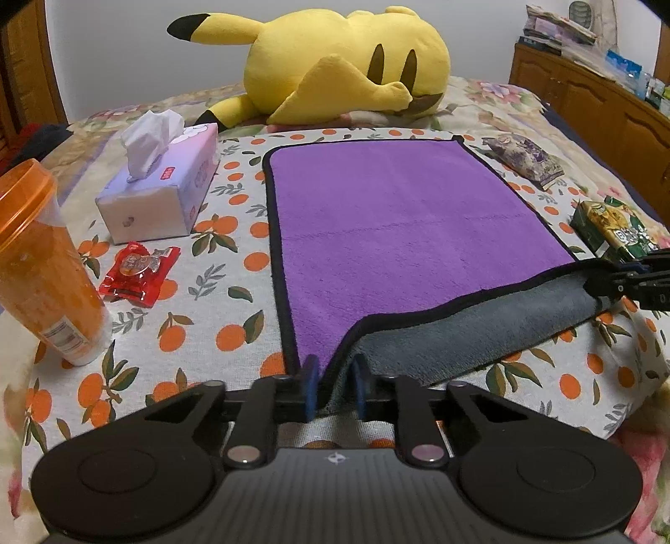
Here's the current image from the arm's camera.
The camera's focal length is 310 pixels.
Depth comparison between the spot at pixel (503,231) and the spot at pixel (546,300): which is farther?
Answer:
The spot at pixel (503,231)
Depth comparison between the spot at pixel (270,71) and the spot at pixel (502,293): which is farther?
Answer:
The spot at pixel (270,71)
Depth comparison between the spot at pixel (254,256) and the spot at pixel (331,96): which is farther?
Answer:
The spot at pixel (331,96)
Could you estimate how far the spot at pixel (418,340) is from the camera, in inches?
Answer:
Around 6.7 in
